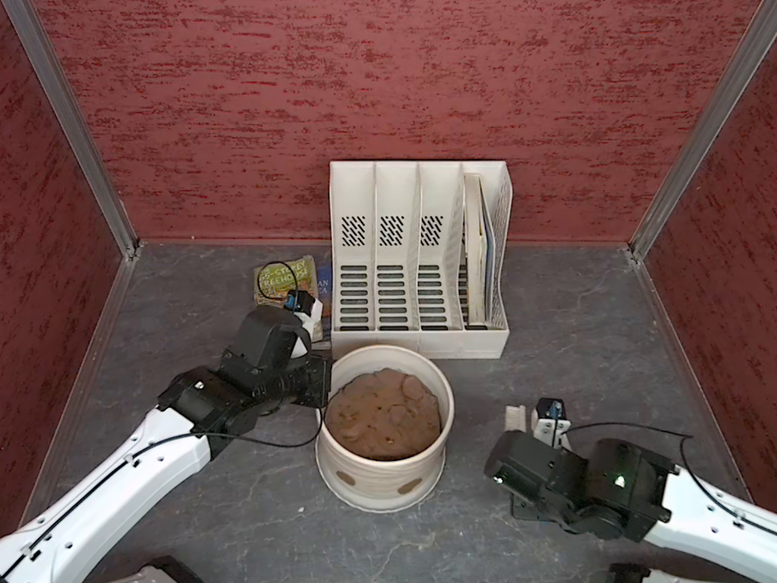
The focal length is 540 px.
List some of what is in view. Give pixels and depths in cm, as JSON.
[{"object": "books in organizer", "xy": [480, 243], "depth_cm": 91.8}, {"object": "white file organizer rack", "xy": [421, 251], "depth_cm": 116.4}]
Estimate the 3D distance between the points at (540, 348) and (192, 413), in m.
0.749
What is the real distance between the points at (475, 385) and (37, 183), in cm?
86.6
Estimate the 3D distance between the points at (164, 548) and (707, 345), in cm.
104.2
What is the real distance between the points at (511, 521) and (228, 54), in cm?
90.9
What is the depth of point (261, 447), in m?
0.923
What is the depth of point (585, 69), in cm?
94.8
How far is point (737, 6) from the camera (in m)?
0.870
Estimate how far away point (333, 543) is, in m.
0.828
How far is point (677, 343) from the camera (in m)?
1.133
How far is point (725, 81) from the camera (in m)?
0.945
